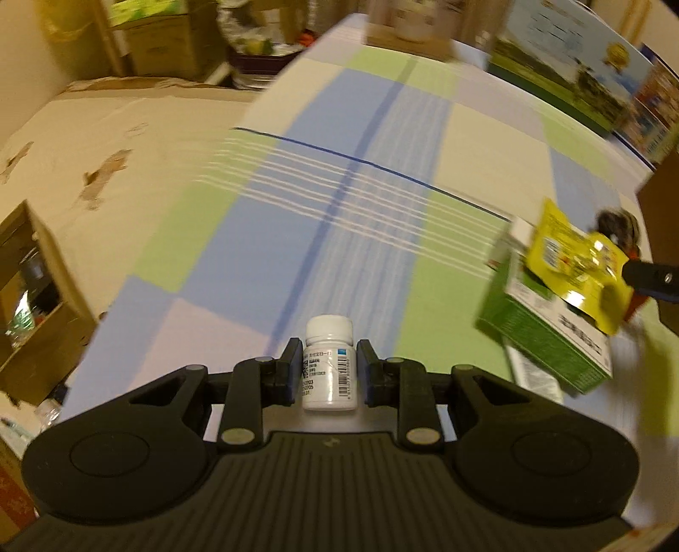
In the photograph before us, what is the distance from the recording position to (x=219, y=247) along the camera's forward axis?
0.22 m

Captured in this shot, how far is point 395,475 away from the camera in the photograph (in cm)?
4.9

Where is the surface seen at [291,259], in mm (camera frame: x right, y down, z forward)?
(-28, -7, 220)

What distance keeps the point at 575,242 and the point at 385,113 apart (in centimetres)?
23.2

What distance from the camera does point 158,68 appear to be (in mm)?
770

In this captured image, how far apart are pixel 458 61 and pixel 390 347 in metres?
0.49

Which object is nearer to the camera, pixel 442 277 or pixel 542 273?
pixel 542 273

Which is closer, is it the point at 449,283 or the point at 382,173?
the point at 449,283

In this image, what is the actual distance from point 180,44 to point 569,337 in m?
1.10

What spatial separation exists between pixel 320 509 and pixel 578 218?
37.8cm

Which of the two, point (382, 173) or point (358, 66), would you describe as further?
point (358, 66)

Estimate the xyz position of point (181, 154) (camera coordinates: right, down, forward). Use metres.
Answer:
(-0.342, -0.264, 0.631)

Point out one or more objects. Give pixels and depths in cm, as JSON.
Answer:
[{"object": "green box", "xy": [547, 340], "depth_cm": 17.0}, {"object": "checked cloth", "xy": [237, 263], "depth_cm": 21.5}]

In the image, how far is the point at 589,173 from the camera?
0.32 metres

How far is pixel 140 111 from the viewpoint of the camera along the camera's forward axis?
71.5cm

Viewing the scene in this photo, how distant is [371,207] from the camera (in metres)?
0.25

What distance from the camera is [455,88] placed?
0.36 m

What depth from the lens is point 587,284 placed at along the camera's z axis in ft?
0.58
